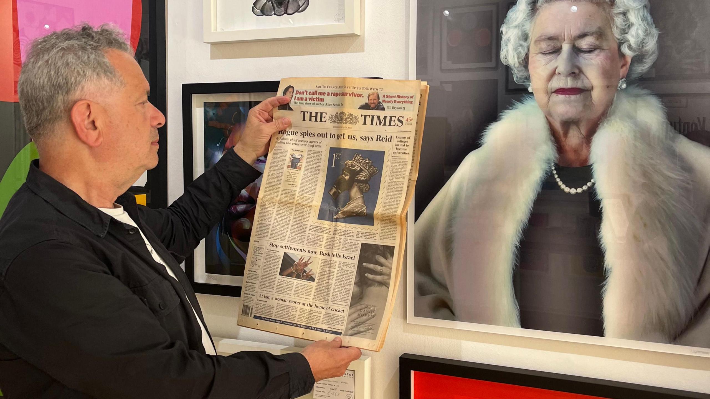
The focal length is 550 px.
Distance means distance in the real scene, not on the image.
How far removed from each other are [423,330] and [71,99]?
0.77 m

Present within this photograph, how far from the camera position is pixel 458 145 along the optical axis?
108 centimetres

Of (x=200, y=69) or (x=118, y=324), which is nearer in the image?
(x=118, y=324)

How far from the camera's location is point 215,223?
1183mm

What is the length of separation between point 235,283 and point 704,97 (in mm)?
996

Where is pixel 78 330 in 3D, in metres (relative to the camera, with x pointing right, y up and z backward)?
(-0.35, -0.17, -0.71)

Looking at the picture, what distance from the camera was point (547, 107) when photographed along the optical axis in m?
1.01

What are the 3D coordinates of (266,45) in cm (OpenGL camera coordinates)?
(-20, 34, -122)

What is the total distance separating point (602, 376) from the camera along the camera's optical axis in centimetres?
101

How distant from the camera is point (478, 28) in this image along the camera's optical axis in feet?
3.42

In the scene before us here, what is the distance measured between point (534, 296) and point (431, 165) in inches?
12.5

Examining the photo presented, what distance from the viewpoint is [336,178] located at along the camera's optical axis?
3.40ft

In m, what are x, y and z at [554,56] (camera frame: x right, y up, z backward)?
(0.36, 0.26, -1.00)

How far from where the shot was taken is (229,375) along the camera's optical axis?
0.80 metres

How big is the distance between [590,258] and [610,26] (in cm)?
41

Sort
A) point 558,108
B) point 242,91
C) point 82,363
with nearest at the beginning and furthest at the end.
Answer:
point 82,363 → point 558,108 → point 242,91

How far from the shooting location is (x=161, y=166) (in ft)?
4.32

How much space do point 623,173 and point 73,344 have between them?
90 cm

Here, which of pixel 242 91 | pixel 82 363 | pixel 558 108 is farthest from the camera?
pixel 242 91

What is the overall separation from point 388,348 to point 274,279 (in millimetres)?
300

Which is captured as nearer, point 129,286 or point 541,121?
point 129,286

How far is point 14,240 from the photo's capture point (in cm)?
75
